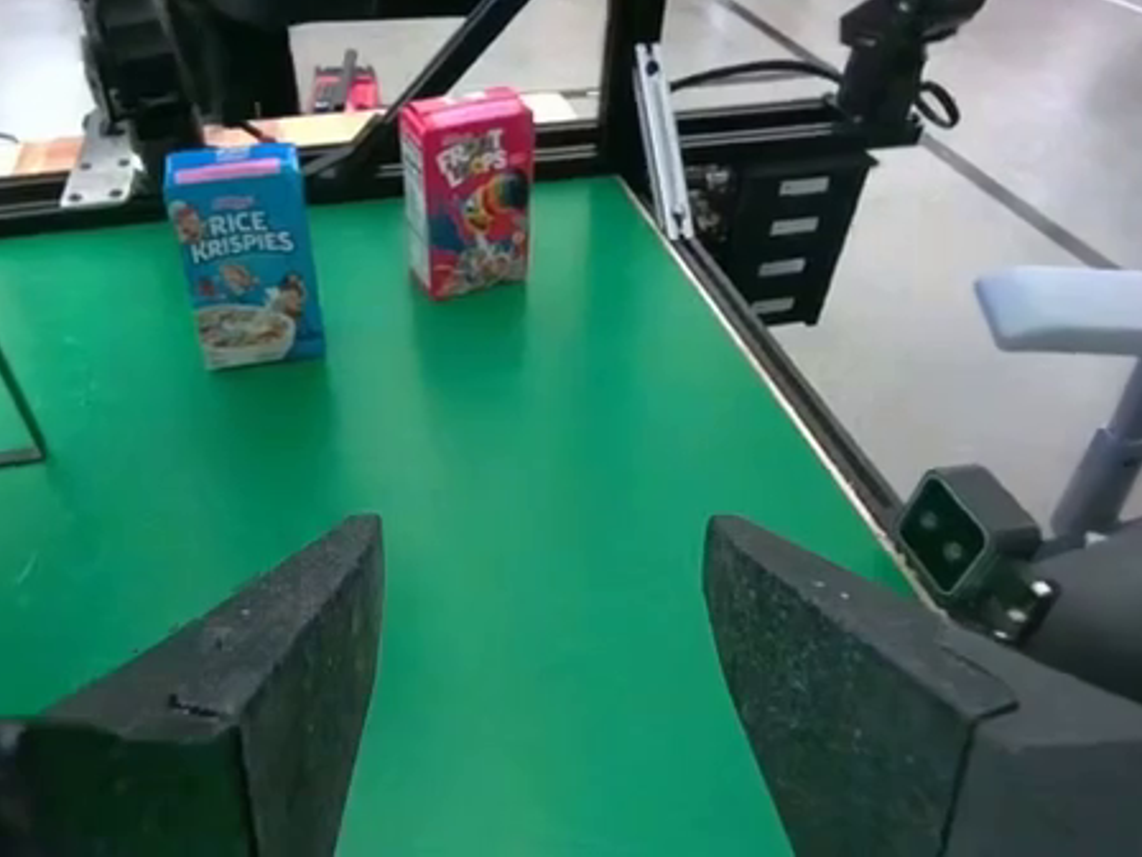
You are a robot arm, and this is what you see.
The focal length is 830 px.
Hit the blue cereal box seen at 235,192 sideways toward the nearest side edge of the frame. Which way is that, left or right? left
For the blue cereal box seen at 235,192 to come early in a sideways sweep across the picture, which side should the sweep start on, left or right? left
